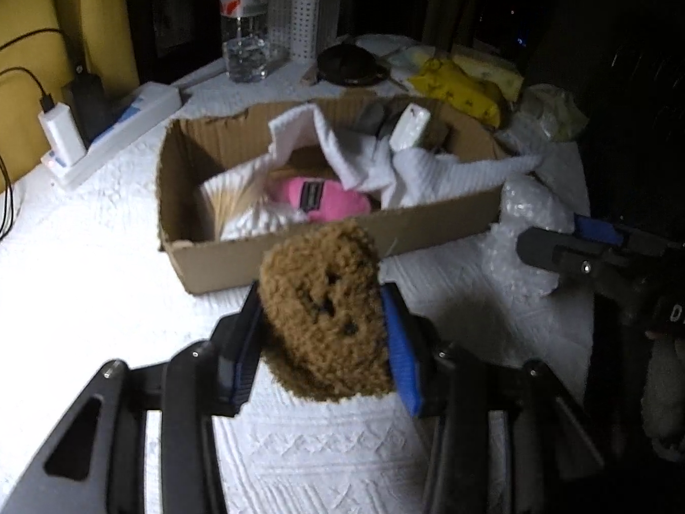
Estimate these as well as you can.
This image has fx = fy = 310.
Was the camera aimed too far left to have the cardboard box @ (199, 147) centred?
no
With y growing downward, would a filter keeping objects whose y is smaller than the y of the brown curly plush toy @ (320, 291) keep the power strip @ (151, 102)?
yes
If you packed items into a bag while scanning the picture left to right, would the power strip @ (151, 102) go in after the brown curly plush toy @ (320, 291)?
no
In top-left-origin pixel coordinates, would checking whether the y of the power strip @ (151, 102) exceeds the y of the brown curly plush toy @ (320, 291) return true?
no
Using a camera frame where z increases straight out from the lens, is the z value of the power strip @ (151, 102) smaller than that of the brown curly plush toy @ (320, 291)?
no
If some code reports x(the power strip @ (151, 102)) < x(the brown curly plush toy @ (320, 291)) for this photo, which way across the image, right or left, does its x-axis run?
right
